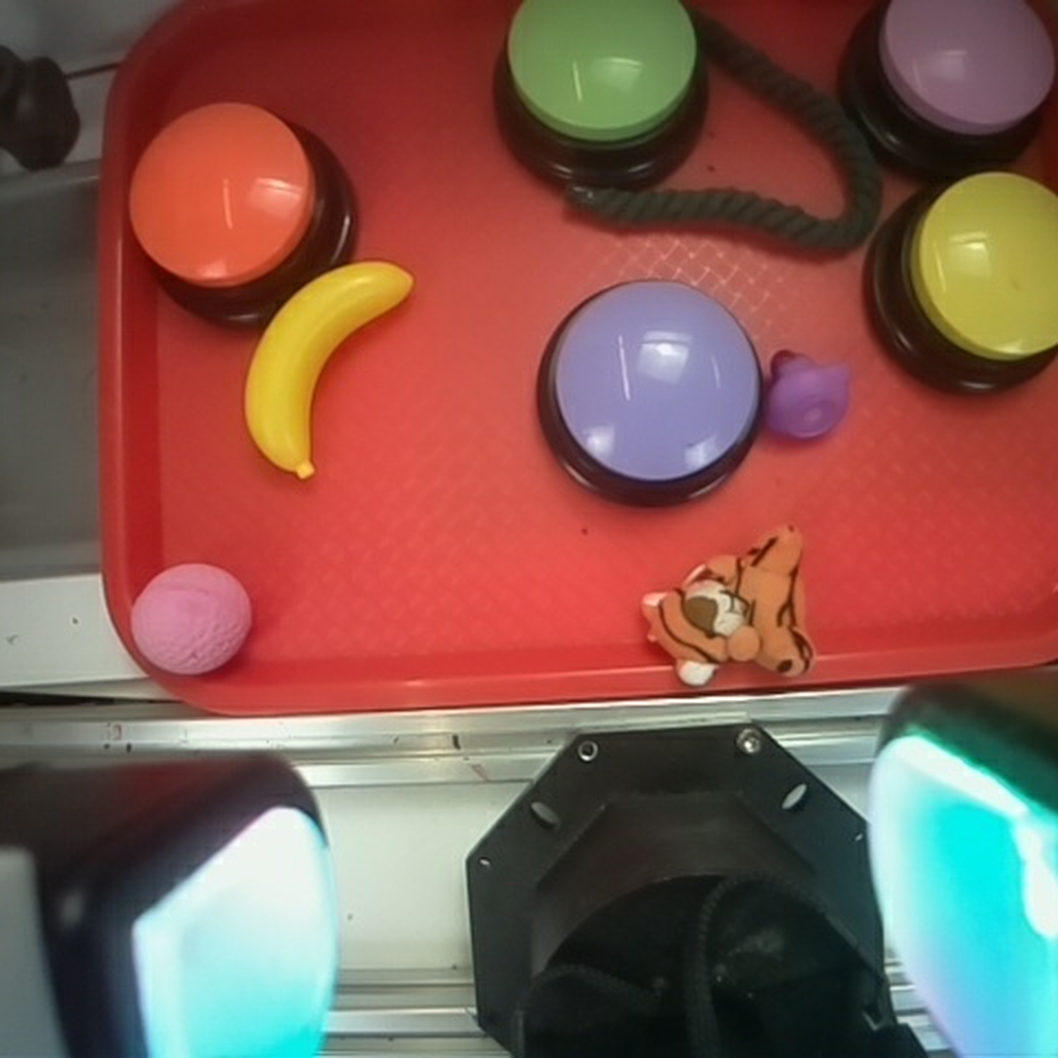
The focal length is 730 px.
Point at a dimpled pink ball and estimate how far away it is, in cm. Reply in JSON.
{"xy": [190, 620], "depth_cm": 25.9}
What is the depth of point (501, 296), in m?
0.30
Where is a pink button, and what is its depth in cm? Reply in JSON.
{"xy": [966, 62], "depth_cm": 27.4}
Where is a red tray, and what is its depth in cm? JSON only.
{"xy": [406, 629], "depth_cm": 29.1}
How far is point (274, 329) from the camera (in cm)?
27.5
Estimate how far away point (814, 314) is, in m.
0.30
